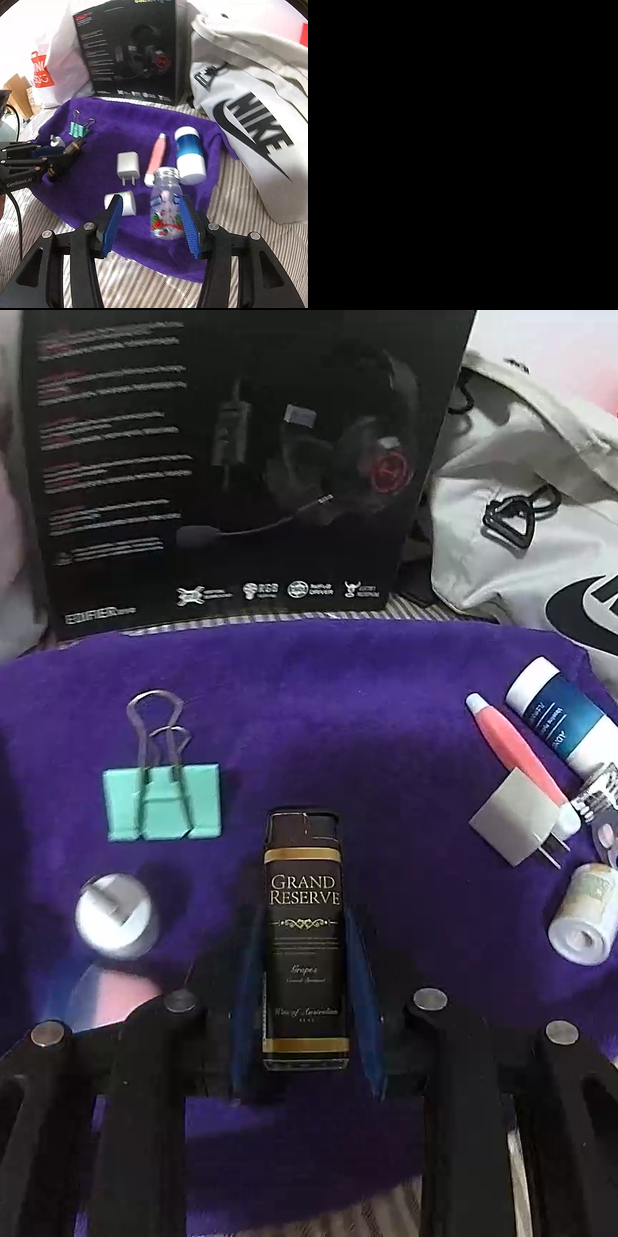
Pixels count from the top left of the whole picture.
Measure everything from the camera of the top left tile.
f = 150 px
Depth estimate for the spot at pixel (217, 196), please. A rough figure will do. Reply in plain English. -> Around 18 centimetres.
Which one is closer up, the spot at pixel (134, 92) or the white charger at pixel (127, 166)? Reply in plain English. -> Going with the white charger at pixel (127, 166).
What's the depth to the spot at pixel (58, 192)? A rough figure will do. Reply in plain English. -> I'd estimate 19 centimetres.
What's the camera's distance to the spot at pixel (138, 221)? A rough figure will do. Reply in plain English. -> Estimated at 16 centimetres.
